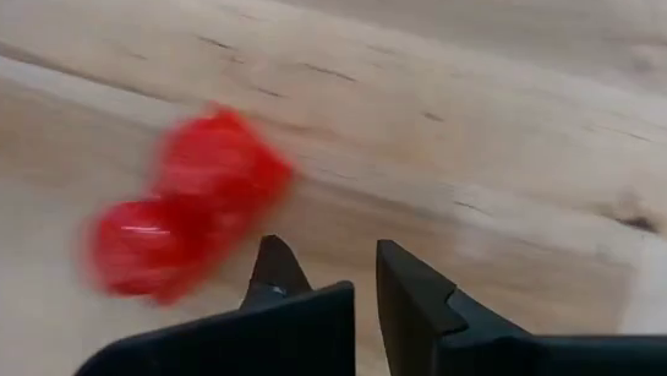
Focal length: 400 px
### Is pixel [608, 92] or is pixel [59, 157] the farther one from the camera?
pixel [59, 157]

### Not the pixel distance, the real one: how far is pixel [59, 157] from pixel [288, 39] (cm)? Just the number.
10.3

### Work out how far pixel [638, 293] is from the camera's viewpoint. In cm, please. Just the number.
13.3

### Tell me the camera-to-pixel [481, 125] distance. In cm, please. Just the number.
14.1

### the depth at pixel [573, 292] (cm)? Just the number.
13.5

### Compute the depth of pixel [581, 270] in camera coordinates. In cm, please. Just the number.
13.5

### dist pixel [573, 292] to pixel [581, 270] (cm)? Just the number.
0.8

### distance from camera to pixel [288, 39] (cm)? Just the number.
15.1

